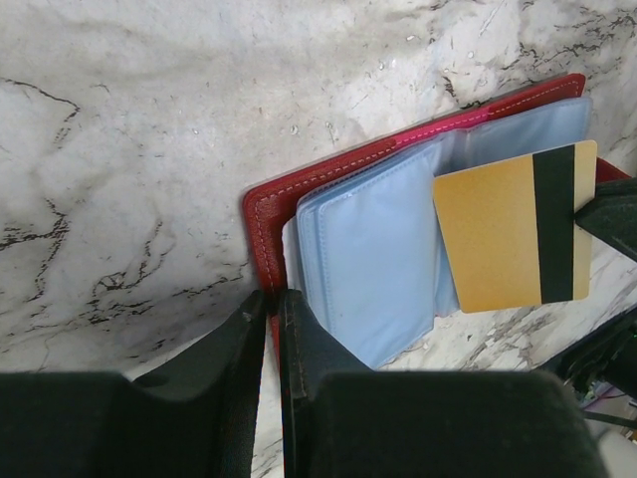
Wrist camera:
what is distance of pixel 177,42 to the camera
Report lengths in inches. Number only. 3.9
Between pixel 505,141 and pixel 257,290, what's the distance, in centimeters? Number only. 11.0
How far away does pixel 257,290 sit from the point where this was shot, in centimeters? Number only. 14.5
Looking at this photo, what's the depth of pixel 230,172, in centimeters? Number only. 12.1
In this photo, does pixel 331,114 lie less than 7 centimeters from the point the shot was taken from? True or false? False
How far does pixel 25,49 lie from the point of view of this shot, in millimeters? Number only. 82
